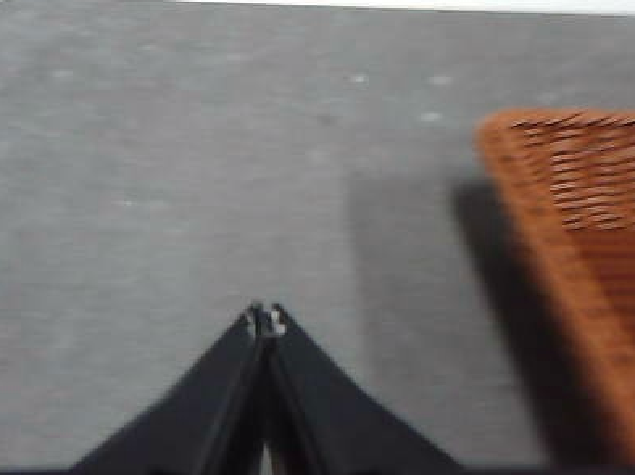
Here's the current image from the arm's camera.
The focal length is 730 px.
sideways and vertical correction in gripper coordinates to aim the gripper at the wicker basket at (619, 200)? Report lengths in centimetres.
right: 18.6 / down: 7.3

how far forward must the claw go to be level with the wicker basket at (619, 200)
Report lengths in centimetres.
24.3

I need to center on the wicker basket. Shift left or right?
right

